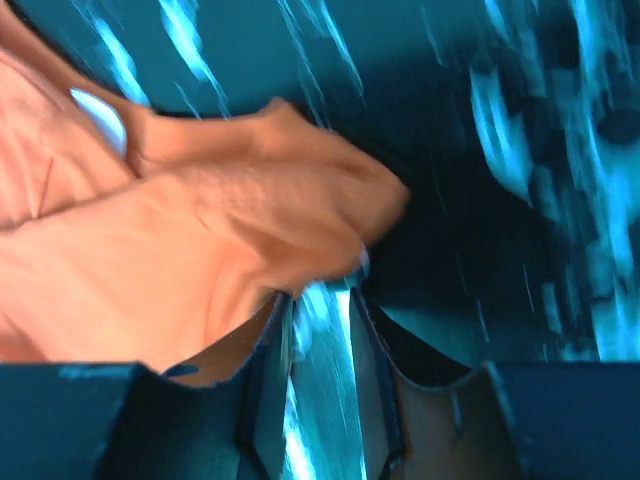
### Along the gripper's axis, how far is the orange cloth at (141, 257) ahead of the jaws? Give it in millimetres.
24 mm

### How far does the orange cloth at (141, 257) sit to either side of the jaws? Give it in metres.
0.078 m to the left

